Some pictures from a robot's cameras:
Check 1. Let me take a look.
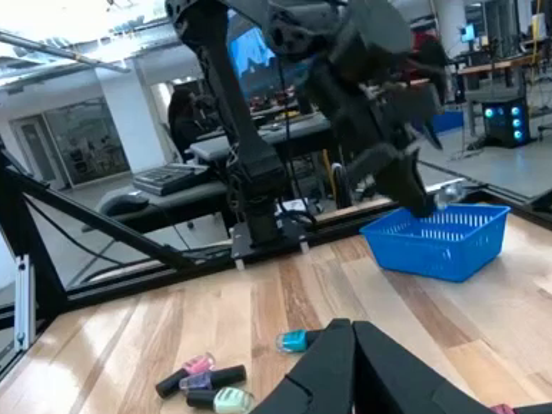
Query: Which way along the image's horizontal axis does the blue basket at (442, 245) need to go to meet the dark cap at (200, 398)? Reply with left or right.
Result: left
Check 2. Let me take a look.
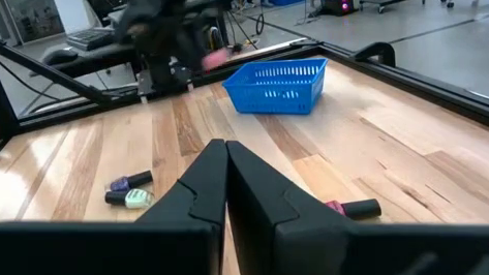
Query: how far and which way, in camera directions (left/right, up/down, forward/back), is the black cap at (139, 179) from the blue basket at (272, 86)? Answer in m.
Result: left: 0.194 metres, down: 0.125 metres, back: 0.082 metres
